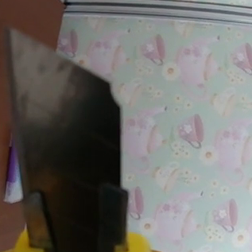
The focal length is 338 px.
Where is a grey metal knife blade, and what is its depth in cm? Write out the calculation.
Position in the image: (64, 153)
Opposite edges: (22, 180), (120, 172)
Size in pixels = √((120 - 22)² + (180 - 172)²) = 98 px
Physical size ≈ 2.0 cm
Depth = focal length × physical size / size in pixels = 338 × 2.0 / 98 = 6.9 cm
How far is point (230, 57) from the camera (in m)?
0.663
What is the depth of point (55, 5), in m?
0.673
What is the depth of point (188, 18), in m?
0.700
